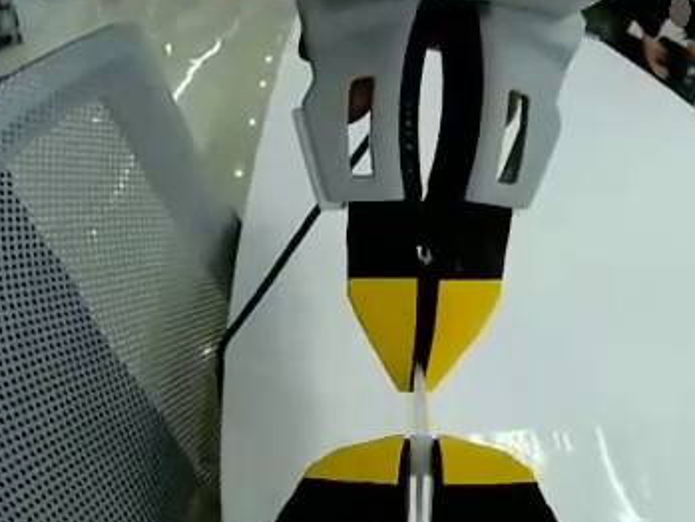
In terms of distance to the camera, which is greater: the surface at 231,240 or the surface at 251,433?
The surface at 231,240

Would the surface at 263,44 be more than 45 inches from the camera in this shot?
Yes

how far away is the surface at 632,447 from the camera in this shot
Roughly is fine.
8 inches

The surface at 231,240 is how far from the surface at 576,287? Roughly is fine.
11 inches

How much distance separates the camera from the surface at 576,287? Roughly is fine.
12 inches

